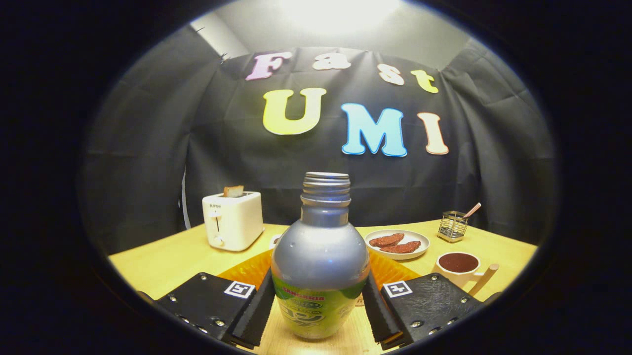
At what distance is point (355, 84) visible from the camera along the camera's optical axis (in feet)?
2.31

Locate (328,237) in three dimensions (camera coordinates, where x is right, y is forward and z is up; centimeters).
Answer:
(0.4, 8.5, -3.4)

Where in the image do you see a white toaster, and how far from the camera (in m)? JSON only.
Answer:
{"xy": [232, 220], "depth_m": 0.327}

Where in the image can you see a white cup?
[459, 266]

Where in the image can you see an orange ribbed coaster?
(395, 272)

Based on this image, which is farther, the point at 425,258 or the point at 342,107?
the point at 342,107

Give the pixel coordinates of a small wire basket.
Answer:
(453, 226)

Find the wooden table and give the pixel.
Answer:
[163,264]

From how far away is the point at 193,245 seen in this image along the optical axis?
0.30 meters

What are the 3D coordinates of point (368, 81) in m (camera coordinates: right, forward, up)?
(0.268, 0.711, 0.663)

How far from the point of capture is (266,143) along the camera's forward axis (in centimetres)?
66.0

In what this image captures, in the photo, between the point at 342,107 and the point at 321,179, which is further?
the point at 342,107

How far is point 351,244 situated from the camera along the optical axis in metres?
0.09

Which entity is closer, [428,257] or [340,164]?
[428,257]

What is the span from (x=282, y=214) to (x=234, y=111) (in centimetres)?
63.1

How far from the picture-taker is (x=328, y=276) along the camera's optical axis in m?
0.07

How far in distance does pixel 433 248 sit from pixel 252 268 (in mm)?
454

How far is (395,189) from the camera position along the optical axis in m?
0.69

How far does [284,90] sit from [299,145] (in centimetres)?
36.6

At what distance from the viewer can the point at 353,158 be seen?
0.68m

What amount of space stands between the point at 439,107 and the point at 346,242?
1.18m

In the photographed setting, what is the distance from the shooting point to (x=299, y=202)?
669 mm

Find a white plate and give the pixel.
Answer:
(397,244)
